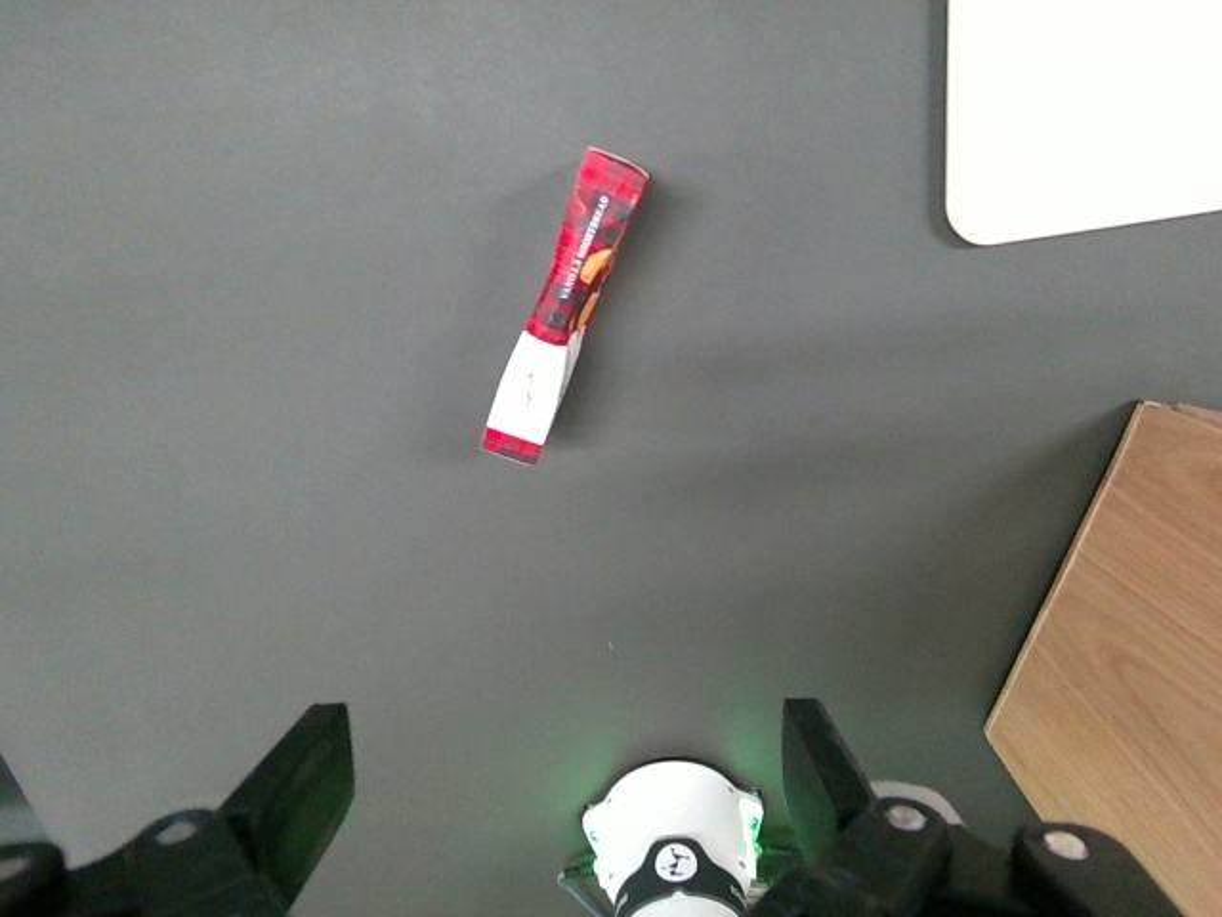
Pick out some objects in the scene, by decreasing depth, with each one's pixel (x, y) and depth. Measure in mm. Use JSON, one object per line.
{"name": "white board", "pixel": [1064, 115], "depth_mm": 532}
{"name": "red and white packet", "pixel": [608, 188], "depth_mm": 457}

